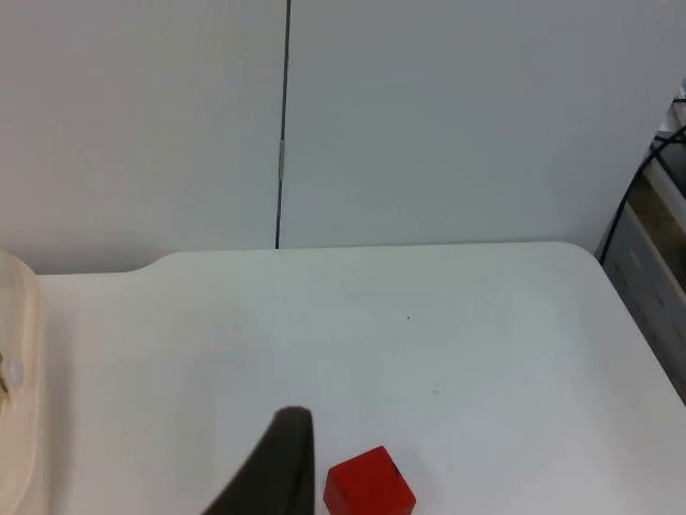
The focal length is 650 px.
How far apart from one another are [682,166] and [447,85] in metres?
0.461

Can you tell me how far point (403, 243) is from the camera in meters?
0.768

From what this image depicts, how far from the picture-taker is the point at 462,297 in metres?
0.722

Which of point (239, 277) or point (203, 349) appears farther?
point (239, 277)

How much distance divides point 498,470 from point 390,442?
9.5cm

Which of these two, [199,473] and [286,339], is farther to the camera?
[286,339]

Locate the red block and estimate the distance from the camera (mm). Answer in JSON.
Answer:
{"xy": [370, 484], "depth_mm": 489}

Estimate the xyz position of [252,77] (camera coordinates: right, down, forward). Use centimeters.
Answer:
(-7.9, -17.5, 58.0)

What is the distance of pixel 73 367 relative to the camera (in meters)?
0.596

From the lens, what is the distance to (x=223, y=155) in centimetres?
63.6

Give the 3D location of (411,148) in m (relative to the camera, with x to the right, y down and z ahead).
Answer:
(0.070, -0.130, 0.666)

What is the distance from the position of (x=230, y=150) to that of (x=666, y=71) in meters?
0.435

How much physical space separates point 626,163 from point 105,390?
594 millimetres

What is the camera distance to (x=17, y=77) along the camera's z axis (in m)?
0.547

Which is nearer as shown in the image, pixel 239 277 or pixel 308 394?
pixel 308 394

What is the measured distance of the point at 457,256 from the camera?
77.1 centimetres

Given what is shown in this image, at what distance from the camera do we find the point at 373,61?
58.8cm

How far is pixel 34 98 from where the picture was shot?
562 millimetres
